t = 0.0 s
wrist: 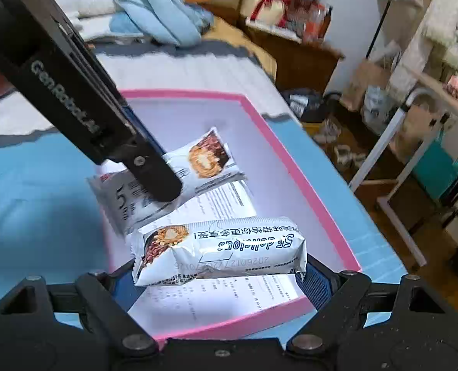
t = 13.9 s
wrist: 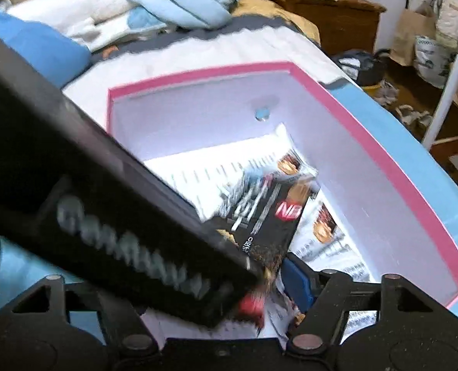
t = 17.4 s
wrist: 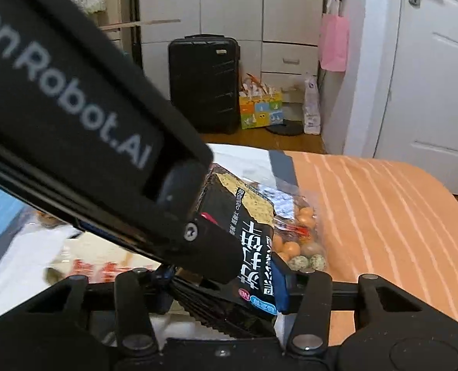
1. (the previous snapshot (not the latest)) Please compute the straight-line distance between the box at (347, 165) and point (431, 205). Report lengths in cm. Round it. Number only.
16
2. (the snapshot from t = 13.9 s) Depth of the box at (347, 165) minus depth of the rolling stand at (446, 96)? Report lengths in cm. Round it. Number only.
-36
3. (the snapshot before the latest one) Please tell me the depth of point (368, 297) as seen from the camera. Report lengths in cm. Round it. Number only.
8
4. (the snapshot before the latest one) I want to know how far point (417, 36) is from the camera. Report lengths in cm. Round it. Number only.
110
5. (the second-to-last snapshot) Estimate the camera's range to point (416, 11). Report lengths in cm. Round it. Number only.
115
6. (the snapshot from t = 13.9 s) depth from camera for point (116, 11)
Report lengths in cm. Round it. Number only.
72
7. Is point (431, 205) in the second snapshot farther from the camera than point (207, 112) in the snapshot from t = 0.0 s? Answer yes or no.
No
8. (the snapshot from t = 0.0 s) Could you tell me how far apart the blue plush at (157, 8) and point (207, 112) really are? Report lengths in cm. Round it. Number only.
59
